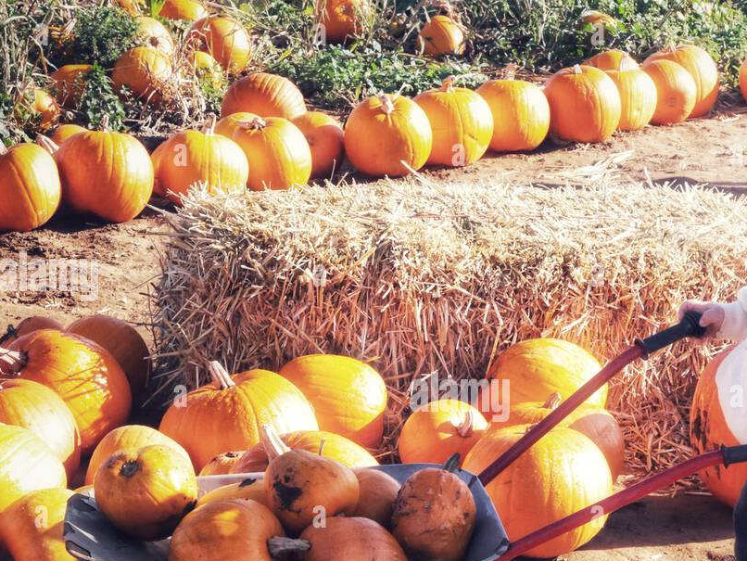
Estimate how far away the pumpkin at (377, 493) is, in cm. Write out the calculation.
Edges: (381, 466), (381, 525)
True span ≈ 15.6 cm
Apparent span = 525 - 466 = 59 px
Focal length ≈ 1140 px
Distance from the camera = focal length × true span / apparent span = 1140 × 15.6 / 59 = 301.4 cm
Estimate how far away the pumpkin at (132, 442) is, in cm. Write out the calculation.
Edges: (84, 478), (190, 457)
True span ≈ 36.5 cm
Apparent span = √((190 - 84)² + (478 - 457)²) = 108 px
Distance from the camera = focal length × true span / apparent span = 1140 × 36.5 / 108 = 385.3 cm
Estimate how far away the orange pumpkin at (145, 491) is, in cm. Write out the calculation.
Edges: (92, 491), (198, 491)
True span ≈ 26.9 cm
Apparent span = 198 - 92 = 106 px
Distance from the camera = focal length × true span / apparent span = 1140 × 26.9 / 106 = 289.3 cm
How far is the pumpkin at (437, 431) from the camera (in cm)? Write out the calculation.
Edges: (400, 429), (487, 428)
True span ≈ 33.4 cm
Apparent span = √((487 - 400)² + (429 - 428)²) = 87 px
Distance from the camera = focal length × true span / apparent span = 1140 × 33.4 / 87 = 437.7 cm
